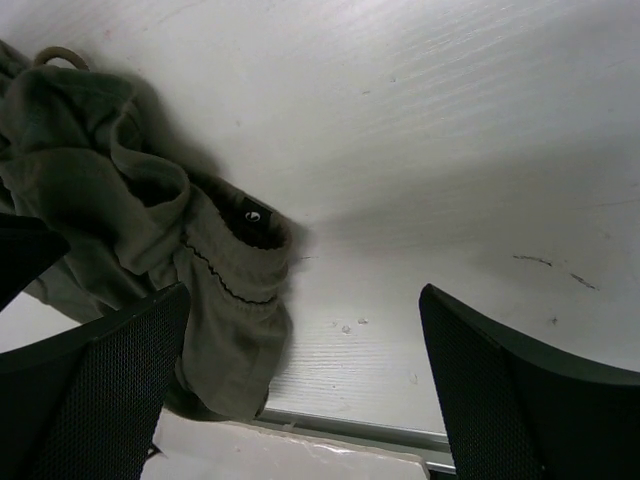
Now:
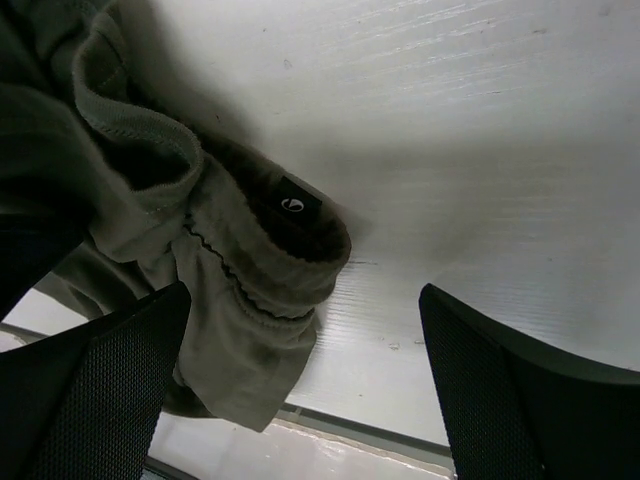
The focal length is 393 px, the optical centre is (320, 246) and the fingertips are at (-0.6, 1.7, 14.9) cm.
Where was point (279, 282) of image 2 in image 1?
[243, 270]
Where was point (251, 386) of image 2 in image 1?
[238, 375]
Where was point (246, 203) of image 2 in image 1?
[219, 213]
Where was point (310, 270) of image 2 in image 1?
[262, 257]
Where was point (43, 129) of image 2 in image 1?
[91, 176]
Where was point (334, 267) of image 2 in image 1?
[279, 255]
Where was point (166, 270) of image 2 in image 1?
[169, 279]
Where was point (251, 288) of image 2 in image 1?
[226, 279]
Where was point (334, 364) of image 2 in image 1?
[303, 357]
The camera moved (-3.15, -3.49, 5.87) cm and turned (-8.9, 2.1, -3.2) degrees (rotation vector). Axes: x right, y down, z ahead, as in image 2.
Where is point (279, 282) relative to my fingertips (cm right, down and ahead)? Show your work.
In image 1: (243, 270)
Lens distortion: small
Without the rotation = (243, 270) rotated by (8.9, -2.1, 3.2) degrees = (228, 204)
Disparity in y = 204 - 282 = -78 px
Pixels from centre = 204 - 246 = -42 px
Depth = (focal length · move down - pixels from centre · move ahead) / disparity = (393 · (-3.49) - (-42) · 5.87) / (-78) = (-1371.57 - (-246.54)) / (-78) = -1125.03 / (-78) = 14.4 cm
Right of the camera = (x - centre x) · depth / focal length = (279 - 320) · 14.4 / 393 = -1.5 cm
Down from the camera = (y - centre y) · depth / focal length = (282 - 246) · 14.4 / 393 = 1.3 cm
From the fingertips = (right, down, depth) - fingertips = (-1.5, 1.3, 14.4) - (-0.6, 1.7, 14.9) = (-0.9, -0.4, -0.5) cm
Between the fingers? yes
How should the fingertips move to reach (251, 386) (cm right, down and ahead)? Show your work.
In image 1: (238, 375)
Lens distortion: small
Without the rotation = (238, 375) rotated by (8.9, -2.1, 3.2) degrees = (221, 306)
Disparity in y = 306 - 386 = -80 px
Pixels from centre = 306 - 246 = 60 px
Depth = (focal length · move down - pixels from centre · move ahead) / disparity = (393 · (-3.49) - 60 · 5.87) / (-80) = (-1371.57 - 352.2) / (-80) = -1723.77 / (-80) = 21.5 cm
Right of the camera = (x - centre x) · depth / focal length = (251 - 320) · 21.5 / 393 = -3.8 cm
Down from the camera = (y - centre y) · depth / focal length = (386 - 246) · 21.5 / 393 = 7.7 cm
From the fingertips = (right, down, depth) - fingertips = (-3.8, 7.7, 21.5) - (-0.6, 1.7, 14.9) = (-3.2, 6.0, 6.6) cm
Between the fingers? no
